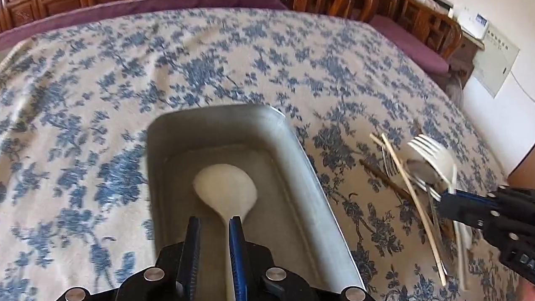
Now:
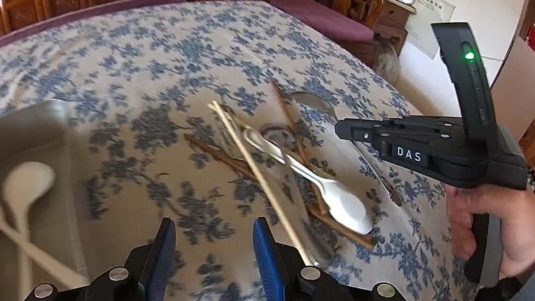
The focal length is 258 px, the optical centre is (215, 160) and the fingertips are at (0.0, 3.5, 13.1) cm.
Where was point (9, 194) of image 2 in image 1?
[211, 201]
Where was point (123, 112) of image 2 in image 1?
[301, 126]
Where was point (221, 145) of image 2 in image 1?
[386, 173]
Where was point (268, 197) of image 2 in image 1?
[422, 223]
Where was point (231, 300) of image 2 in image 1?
[403, 299]
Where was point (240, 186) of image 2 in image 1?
[403, 211]
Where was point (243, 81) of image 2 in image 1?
[385, 114]
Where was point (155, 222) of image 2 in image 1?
[356, 237]
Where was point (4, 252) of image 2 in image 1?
[203, 263]
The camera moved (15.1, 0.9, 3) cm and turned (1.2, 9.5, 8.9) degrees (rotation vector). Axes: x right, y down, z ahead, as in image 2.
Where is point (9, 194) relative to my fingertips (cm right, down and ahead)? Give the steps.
Same point in image 1: (211, 201)
Lens distortion: too large to triangulate
Depth by eye ≈ 16.9 cm
Right of the camera ≈ -17.8 cm
Down from the camera ≈ 3.0 cm
Offset = (right, down, depth) - fingertips = (-17.8, 3.0, 16.9) - (0.0, 3.5, 13.1) = (-17.8, -0.5, 3.8) cm
Is that point where the fingertips would close? no
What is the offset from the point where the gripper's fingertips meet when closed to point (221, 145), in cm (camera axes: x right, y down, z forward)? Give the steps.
Same point in image 1: (386, 173)
Lens distortion: too large to triangulate
Depth by eye ≈ 25.5 cm
Right of the camera = (x - centre x) · depth / focal length = (221 - 215) · 25.5 / 258 = 0.6 cm
Down from the camera = (y - centre y) · depth / focal length = (145 - 160) · 25.5 / 258 = -1.5 cm
Offset = (right, down, depth) - fingertips = (0.6, -1.5, 25.5) - (0.0, 3.5, 13.1) = (0.6, -5.0, 12.4) cm
Is that point where the fingertips would close? no
